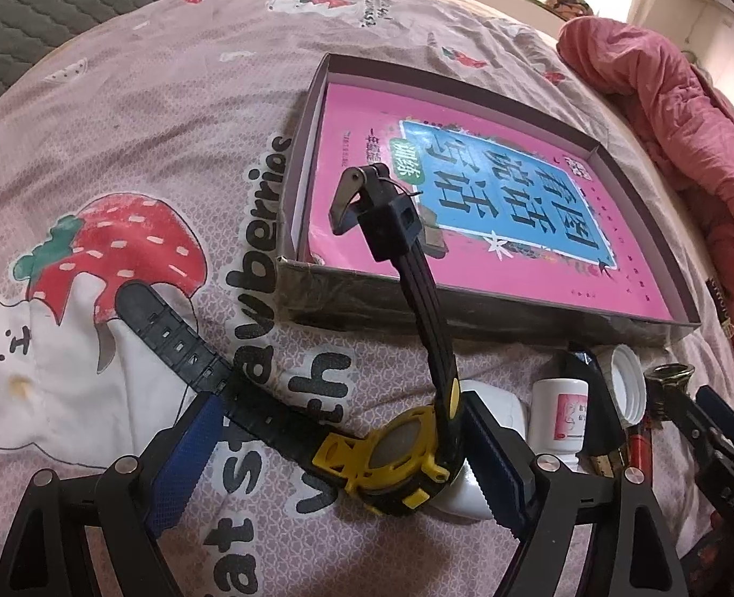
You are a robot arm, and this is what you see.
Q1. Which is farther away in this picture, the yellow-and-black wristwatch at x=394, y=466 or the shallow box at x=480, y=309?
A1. The shallow box.

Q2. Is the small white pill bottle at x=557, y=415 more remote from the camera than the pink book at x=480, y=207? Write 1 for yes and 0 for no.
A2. 0

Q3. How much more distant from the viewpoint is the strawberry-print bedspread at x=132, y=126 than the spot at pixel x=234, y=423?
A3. 55 mm.

